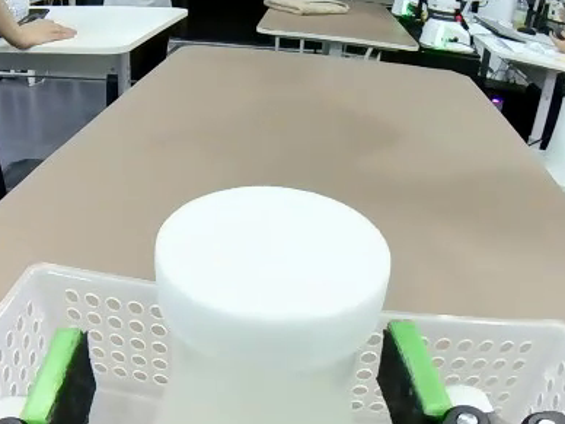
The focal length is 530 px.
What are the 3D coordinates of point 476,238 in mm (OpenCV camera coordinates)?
(181, 25, 468)

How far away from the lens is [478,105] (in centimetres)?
83.2

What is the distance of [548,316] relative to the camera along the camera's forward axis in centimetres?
37.4

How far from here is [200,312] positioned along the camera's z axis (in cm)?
10.6

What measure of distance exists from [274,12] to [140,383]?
83.91 inches

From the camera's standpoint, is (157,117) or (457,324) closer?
(457,324)

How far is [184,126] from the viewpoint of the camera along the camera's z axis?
64.5cm

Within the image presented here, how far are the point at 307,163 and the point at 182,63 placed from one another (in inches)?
17.87

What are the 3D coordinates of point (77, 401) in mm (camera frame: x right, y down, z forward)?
(-54, 51, 127)

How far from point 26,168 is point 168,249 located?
1.57m

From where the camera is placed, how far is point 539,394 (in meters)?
0.25

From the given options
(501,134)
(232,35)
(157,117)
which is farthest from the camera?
(232,35)

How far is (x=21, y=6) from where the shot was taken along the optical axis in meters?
1.20

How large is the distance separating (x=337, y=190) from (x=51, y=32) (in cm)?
86.6

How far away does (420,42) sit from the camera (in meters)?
1.90

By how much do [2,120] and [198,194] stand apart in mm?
3140

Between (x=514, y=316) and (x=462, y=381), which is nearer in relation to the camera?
(x=462, y=381)

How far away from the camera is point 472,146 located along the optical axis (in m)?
0.67

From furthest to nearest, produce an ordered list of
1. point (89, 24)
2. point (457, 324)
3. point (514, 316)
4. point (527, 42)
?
1. point (527, 42)
2. point (89, 24)
3. point (514, 316)
4. point (457, 324)

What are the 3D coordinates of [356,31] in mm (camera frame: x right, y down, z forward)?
(294, -698, 1958)

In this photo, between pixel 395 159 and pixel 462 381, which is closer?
pixel 462 381

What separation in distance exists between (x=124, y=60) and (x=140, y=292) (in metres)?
1.18

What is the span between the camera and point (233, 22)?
189.34 inches
